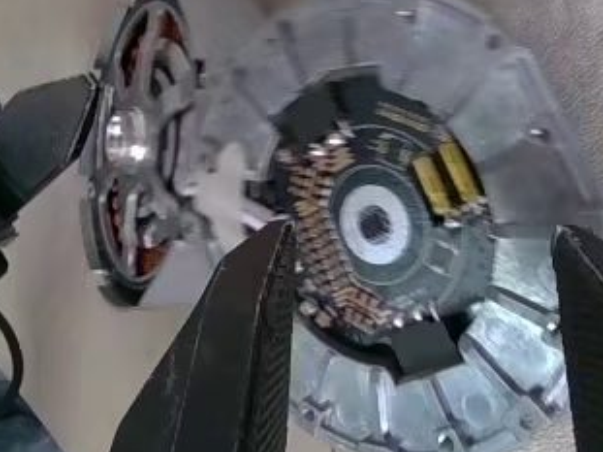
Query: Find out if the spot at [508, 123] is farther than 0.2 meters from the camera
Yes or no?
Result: no
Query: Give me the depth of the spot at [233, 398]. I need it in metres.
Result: 0.070
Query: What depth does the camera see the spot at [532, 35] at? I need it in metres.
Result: 0.131
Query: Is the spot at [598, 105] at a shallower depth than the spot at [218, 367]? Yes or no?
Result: no
